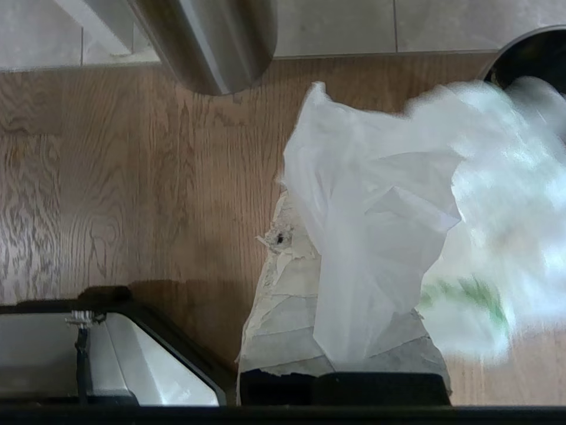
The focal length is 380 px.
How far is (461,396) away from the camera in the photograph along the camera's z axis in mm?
694

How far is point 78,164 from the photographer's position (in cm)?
72.9

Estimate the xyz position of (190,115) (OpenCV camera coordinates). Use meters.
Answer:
(-0.178, -0.186, 0.727)

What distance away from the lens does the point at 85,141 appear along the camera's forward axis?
2.400ft

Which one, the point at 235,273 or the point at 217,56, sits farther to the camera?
the point at 235,273

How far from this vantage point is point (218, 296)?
705mm

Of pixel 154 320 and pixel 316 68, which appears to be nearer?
pixel 154 320

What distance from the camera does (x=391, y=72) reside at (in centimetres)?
71.9

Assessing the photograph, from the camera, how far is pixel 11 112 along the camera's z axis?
2.433ft

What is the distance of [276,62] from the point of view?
728 millimetres

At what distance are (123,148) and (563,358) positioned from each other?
923mm

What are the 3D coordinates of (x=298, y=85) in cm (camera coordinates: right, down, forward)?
(2.9, -24.3, 72.4)

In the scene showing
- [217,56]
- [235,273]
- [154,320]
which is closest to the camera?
[154,320]

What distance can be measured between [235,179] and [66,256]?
0.352 m

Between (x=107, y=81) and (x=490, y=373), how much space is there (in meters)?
0.920

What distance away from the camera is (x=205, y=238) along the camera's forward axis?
0.710 metres

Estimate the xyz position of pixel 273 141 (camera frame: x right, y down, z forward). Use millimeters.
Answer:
(-19, -134, 718)

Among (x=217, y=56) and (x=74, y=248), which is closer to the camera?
(x=217, y=56)

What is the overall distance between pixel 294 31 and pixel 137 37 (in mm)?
306

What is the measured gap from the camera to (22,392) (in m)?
0.468

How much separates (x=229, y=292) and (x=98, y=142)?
1.254ft

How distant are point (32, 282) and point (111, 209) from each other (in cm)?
20.4

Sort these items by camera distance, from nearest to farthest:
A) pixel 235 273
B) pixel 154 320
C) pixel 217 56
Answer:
pixel 154 320 → pixel 217 56 → pixel 235 273
